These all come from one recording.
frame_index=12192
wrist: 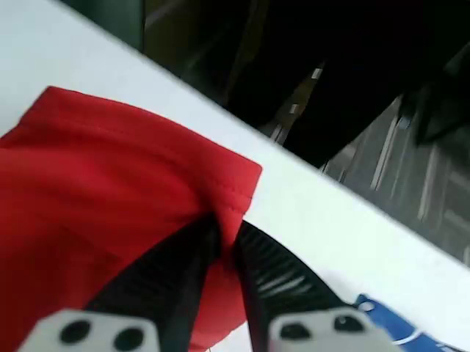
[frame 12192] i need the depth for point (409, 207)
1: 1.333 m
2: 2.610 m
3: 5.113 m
1: 1.333 m
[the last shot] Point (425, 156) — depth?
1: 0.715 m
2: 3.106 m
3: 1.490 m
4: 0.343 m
3: 1.490 m
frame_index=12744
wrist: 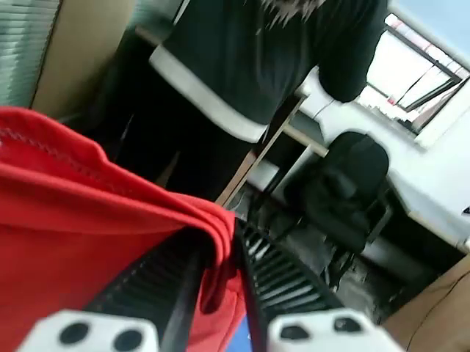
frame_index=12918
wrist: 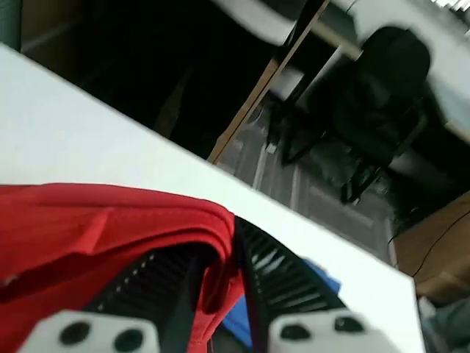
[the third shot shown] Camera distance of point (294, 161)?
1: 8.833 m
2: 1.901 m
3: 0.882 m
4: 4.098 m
2: 1.901 m
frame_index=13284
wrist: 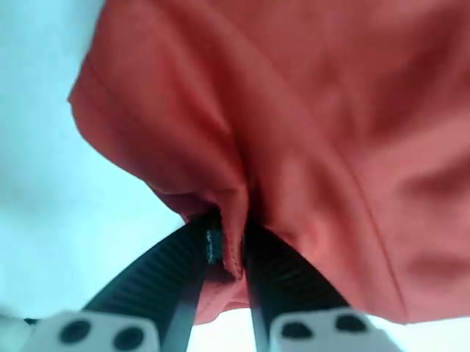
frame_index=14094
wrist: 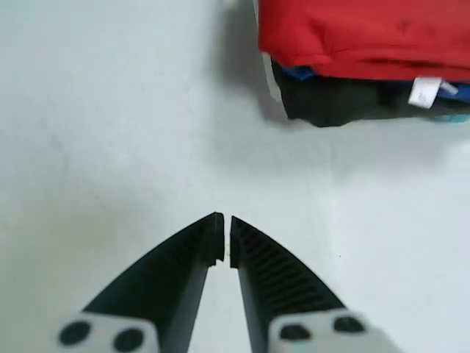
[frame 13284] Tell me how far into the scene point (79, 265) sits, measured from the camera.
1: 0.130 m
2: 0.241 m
1: 0.130 m
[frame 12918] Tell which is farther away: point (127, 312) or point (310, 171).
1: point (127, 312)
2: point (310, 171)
2: point (310, 171)
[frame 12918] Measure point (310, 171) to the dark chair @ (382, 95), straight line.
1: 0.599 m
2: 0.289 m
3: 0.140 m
1: 0.599 m
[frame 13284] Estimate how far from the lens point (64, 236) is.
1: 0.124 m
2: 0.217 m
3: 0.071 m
1: 0.124 m
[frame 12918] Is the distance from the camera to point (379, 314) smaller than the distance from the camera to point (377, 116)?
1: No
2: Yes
2: Yes
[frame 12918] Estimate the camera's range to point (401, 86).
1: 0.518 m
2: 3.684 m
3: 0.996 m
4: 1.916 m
4: 1.916 m
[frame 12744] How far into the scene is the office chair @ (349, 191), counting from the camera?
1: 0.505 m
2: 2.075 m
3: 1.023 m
2: 2.075 m
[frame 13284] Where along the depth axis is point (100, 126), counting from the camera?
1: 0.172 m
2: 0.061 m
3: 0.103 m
3: 0.103 m
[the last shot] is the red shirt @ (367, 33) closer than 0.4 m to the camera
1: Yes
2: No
1: Yes
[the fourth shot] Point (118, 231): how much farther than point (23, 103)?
0.020 m
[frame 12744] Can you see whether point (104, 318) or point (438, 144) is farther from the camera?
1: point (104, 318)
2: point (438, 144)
2: point (438, 144)
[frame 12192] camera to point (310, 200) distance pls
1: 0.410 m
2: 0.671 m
1: 0.410 m
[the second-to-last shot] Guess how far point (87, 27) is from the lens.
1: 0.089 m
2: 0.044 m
1: 0.089 m
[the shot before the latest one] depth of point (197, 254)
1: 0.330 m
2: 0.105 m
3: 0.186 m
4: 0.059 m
2: 0.105 m
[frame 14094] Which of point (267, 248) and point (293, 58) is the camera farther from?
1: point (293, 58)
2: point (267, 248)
1: point (293, 58)
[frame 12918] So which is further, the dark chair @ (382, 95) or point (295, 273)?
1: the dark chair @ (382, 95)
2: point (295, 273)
1: the dark chair @ (382, 95)
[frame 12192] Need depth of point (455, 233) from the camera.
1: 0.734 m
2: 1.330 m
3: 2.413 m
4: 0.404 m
2: 1.330 m
